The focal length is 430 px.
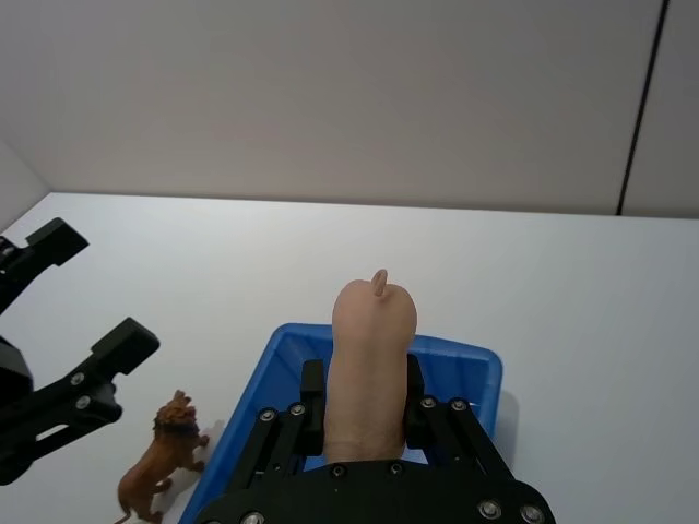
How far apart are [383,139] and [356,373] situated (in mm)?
387

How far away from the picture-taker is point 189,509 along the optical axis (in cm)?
27.6

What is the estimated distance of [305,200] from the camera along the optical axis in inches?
24.10

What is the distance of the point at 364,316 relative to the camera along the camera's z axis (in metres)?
0.147

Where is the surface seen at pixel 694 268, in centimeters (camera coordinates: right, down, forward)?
(30.3, 0.5, 37.2)

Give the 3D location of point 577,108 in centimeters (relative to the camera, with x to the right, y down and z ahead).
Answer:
(20.5, -13.8, 38.1)

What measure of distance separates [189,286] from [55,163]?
1.606 ft

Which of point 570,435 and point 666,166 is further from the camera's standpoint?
point 666,166

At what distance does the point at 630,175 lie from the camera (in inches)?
15.98

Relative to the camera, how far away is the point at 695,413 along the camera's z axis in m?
0.299

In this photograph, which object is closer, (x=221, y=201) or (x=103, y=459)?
(x=103, y=459)

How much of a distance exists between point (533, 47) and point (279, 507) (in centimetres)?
39.0

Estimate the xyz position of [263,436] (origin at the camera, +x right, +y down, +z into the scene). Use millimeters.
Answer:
(-27, 56, 139)

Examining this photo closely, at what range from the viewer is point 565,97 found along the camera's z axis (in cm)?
37.8

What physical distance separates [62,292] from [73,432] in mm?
552

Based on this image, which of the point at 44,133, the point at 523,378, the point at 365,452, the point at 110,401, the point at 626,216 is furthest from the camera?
the point at 44,133

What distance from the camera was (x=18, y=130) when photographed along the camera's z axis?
0.774 m

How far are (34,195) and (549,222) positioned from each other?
94.4 cm

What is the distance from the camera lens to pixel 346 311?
0.150m

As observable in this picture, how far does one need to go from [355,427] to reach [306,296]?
0.344 metres

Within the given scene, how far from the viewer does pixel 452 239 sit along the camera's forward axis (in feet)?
1.565

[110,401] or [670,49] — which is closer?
[110,401]

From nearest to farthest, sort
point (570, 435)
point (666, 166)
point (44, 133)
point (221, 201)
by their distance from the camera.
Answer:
point (570, 435) < point (666, 166) < point (221, 201) < point (44, 133)
